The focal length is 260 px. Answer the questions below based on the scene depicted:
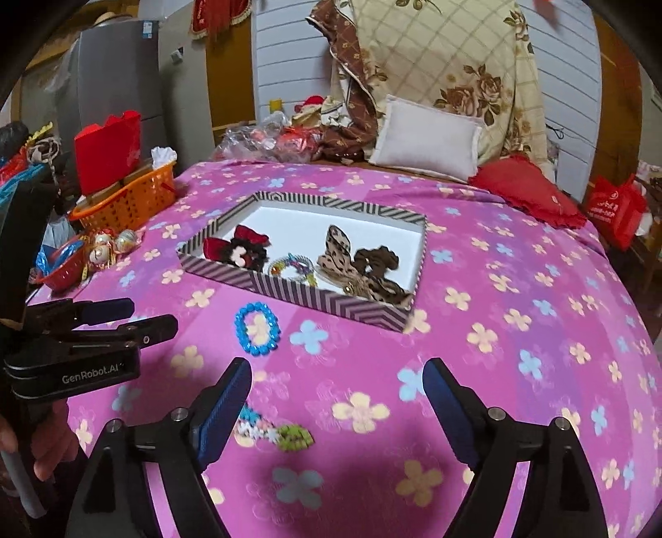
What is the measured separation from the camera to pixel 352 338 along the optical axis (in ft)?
0.847

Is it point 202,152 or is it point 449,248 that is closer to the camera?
point 449,248

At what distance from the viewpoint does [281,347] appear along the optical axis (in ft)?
0.822

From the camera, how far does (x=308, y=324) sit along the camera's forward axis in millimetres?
272

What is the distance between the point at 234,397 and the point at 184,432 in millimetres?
27

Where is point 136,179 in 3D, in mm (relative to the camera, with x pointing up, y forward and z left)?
(273, 430, 469)

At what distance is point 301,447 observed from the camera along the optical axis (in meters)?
0.170

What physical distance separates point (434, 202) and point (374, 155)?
0.474m

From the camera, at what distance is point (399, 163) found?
831mm

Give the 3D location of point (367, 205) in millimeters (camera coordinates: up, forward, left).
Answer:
(151, 415, -59)

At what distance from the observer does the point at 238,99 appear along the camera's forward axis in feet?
3.397

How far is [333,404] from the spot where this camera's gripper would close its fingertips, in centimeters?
9.6

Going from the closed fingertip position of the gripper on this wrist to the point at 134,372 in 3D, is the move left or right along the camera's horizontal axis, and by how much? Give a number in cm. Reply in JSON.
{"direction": "left", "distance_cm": 10.5}

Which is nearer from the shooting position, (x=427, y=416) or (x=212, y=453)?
(x=212, y=453)

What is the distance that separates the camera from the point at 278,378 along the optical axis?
0.737ft

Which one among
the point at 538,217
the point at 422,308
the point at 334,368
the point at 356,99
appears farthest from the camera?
the point at 356,99

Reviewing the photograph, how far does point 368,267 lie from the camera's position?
0.332 metres

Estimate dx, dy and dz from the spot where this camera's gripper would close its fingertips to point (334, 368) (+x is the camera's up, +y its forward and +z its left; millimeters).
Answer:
(-33, 103, 0)

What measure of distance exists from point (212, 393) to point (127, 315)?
0.178 m

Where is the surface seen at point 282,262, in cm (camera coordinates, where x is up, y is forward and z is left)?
(4.2, 34.2, 6.8)

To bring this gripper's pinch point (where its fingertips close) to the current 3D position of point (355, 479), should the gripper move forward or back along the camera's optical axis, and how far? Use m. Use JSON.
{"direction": "forward", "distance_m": 0.027}

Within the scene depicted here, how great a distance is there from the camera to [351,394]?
21.2 centimetres

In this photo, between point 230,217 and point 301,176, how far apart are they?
0.311 m

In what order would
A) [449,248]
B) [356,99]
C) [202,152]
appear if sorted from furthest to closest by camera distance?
[202,152] → [356,99] → [449,248]

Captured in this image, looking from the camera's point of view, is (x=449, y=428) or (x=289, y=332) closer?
(x=449, y=428)

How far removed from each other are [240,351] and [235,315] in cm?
5.3

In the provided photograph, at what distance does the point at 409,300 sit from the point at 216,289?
0.243 m
